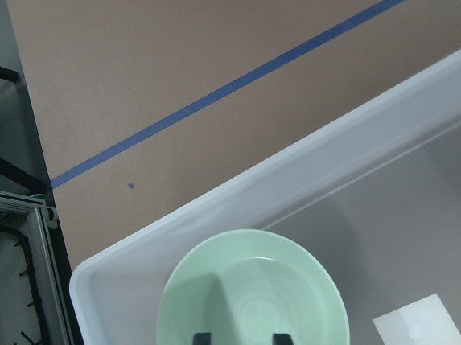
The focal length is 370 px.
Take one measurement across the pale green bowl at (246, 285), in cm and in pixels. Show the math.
Real size ~ 11.2 cm
Edges: (166, 287), (335, 287)
Size in pixels = 335 - 166 = 169 px
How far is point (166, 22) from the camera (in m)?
0.369
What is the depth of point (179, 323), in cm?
26.0
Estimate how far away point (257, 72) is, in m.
0.325
